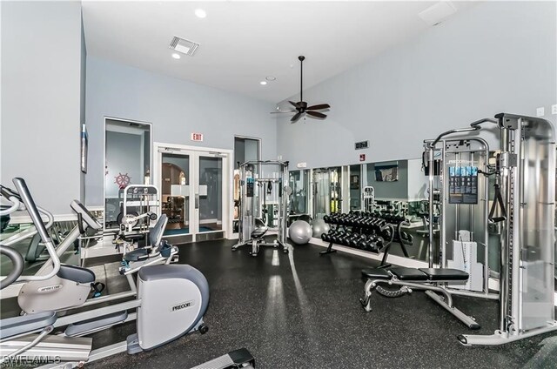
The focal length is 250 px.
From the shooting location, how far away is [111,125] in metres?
5.11

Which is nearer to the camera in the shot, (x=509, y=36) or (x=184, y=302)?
(x=184, y=302)

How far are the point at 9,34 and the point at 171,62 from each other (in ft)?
7.64

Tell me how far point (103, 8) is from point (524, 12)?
5375 mm

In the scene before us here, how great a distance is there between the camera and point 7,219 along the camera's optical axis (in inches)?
92.4

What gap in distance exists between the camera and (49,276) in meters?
1.50

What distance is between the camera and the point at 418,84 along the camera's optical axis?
400cm

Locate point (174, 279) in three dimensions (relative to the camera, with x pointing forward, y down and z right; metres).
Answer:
(2.02, 0.78, -0.85)

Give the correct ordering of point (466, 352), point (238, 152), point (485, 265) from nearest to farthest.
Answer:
point (466, 352)
point (485, 265)
point (238, 152)

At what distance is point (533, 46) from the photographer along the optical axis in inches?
112

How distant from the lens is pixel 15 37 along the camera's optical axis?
2959mm

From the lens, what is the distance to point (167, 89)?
5.53 m

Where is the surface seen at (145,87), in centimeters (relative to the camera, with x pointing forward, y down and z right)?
(528, -208, -285)

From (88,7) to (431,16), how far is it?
15.9 ft

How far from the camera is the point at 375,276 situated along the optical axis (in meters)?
2.60

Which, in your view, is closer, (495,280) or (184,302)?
(184,302)

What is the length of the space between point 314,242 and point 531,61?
457cm

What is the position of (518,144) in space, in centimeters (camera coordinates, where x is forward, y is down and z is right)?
(209, -34, 204)

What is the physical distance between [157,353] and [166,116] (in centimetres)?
486

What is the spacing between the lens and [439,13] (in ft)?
11.5

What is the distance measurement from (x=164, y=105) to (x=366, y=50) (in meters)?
4.33

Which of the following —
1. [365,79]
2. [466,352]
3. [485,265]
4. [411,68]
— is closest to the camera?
[466,352]

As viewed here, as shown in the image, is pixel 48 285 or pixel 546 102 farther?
pixel 546 102
